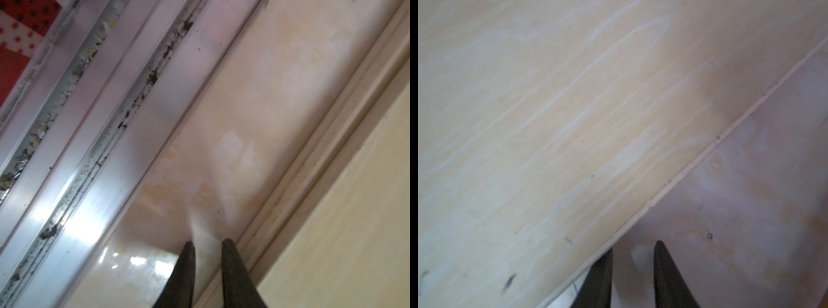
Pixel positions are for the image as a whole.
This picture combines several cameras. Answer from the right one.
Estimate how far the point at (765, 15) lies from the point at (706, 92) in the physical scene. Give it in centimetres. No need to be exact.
They're about 5 cm apart.

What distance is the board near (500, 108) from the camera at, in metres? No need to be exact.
Estimated at 0.08 m.

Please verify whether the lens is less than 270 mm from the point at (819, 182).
Yes.

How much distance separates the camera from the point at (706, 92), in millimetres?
87 mm, roughly.

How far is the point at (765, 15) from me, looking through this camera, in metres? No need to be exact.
Its depth is about 0.09 m.

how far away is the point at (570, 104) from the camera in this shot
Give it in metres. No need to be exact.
Roughly 0.08 m.

